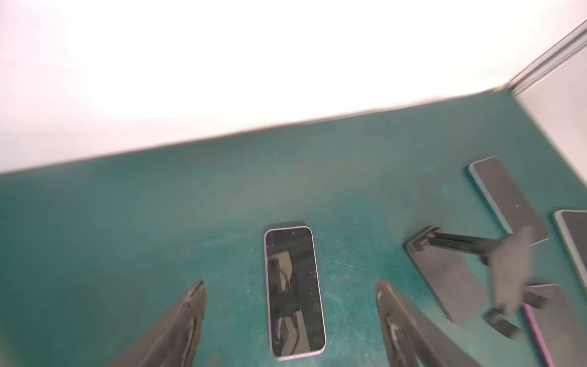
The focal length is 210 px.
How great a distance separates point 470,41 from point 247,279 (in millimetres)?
504

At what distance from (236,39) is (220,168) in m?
0.187

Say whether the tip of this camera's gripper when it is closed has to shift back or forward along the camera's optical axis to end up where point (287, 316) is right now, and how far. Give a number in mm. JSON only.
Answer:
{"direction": "forward", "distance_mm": 183}

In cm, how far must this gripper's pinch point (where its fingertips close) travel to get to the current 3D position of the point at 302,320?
22.6

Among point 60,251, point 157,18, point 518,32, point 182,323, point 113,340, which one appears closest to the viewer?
point 182,323

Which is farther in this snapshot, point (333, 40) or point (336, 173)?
point (336, 173)

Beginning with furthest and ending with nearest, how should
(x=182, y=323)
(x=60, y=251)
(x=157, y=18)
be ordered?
(x=60, y=251), (x=157, y=18), (x=182, y=323)

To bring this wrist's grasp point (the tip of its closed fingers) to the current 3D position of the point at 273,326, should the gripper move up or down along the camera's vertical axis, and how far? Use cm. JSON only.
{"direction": "down", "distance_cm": 13.5}

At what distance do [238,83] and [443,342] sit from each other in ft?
1.013

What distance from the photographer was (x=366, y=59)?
0.316 meters

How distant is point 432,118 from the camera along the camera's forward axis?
434 mm

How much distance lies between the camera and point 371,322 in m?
0.283

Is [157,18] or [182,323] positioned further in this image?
[157,18]

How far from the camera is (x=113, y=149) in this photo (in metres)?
0.343

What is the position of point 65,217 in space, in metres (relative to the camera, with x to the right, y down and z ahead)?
(-0.333, 0.058, 0.305)

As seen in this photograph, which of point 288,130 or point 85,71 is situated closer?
point 85,71

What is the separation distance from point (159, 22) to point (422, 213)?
1.425 ft

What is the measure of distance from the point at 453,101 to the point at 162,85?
565mm

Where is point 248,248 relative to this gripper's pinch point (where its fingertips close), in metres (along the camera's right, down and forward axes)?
(-0.060, 0.050, 0.214)

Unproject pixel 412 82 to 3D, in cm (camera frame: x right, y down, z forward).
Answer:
(23.8, -16.9, 39.7)

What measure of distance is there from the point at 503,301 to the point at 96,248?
512mm

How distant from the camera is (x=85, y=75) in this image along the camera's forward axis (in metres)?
0.229

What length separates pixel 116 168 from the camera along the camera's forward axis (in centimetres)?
34.0

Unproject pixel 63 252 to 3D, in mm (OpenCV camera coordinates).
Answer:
(-316, 101, 287)

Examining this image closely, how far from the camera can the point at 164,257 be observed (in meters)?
0.294

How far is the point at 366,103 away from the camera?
0.418 metres

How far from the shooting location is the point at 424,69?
37.2 cm
